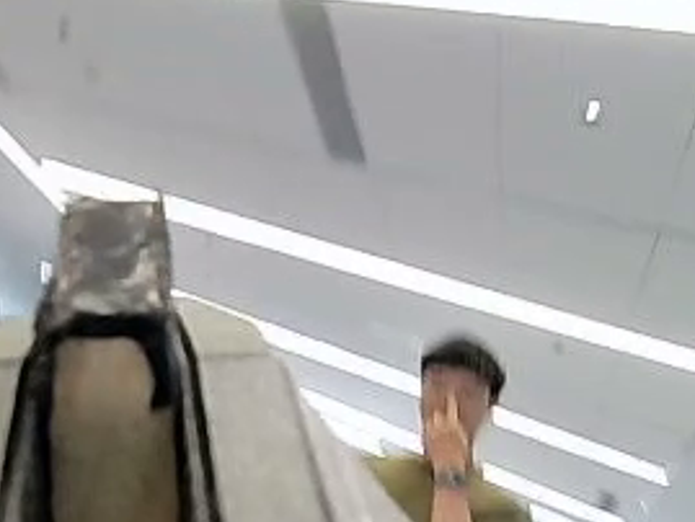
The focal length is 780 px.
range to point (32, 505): 6.8 centimetres
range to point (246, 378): 7.6 centimetres
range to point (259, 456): 6.7 centimetres
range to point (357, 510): 6.7 centimetres
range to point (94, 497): 7.7 centimetres
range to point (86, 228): 9.1 centimetres
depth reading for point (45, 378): 7.5 centimetres
